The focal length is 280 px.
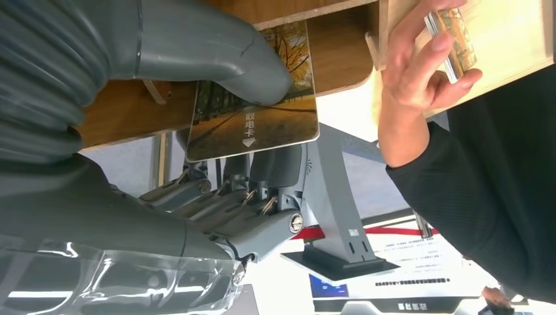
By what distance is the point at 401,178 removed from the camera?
507mm

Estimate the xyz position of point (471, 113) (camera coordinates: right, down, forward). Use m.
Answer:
(0.380, -0.094, 0.548)

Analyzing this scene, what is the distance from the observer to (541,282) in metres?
0.453

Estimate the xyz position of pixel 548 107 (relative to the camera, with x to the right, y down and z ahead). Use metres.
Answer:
(0.458, -0.091, 0.472)

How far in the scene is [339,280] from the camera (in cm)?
107.2

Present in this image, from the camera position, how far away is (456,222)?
48.7 centimetres

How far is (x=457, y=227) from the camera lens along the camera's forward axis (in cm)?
48.9

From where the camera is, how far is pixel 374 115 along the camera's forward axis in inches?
19.43

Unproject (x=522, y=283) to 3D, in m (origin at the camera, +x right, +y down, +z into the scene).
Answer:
(0.413, 0.205, 0.471)

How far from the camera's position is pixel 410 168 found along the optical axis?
0.489 meters

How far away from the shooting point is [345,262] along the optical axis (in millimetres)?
1223

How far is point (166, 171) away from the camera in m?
0.888
